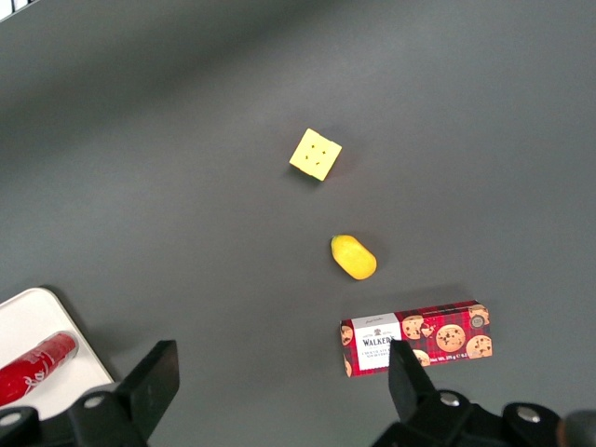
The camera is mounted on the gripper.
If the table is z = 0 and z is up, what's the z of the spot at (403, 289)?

Approx. 0.0 cm

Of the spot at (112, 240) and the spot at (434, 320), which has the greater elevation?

The spot at (434, 320)

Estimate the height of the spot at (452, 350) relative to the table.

Approx. 3.9 cm

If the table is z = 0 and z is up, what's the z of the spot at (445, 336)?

Approx. 3.9 cm

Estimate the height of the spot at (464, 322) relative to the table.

Approx. 3.8 cm

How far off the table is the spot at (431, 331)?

Approx. 3.9 cm

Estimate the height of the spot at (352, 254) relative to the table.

Approx. 4.9 cm

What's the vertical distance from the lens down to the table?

Approx. 59.1 cm

